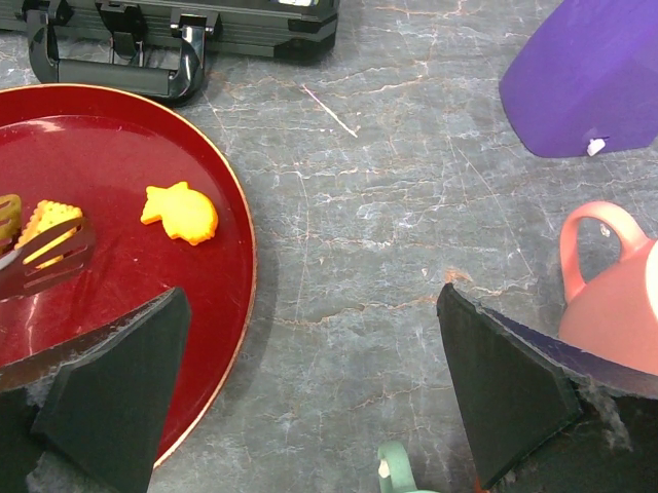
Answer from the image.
Is the gap between the camera and the point at <217, 277> smaller than 20 inches? Reply YES or NO.

YES

Less than 8 inches between the lens and the point at <95, 366>? Reply YES or NO.

YES

Would the point at <68, 262> be more than 20 inches from the camera in this shot? Reply YES or NO.

NO

Say the depth of the point at <438, 159>.

13.8 inches

Estimate depth: the point at <238, 242>.

12.1 inches

What's the distance to the point at <398, 216> from the camera position?

13.0 inches

Depth reading at the point at <366, 393>?

11.0 inches

